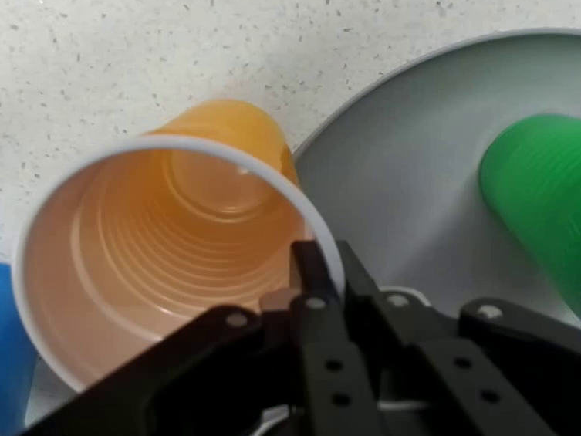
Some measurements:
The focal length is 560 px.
- Taking depth into account, what's the distance between the spot at pixel [230, 198] and the spot at pixel [78, 258]?
[A] 7.4 inches [B] 3.4 inches
- B
- What's the depth of the spot at pixel [119, 245] in this frame?
[A] 1.8 inches [B] 8.0 inches [C] 3.8 inches [D] 0.9 inches
- B
- what depth is the spot at pixel [230, 198] at
[A] 16.2 inches [B] 26.2 inches [C] 42.3 inches [D] 10.1 inches
- D
- Distance of the spot at pixel [78, 258] from the lens?
[A] 12.6 inches [B] 7.2 inches
- B
- What's the camera depth reading for the spot at pixel [163, 274]?
[A] 17.0 inches [B] 8.4 inches
- B
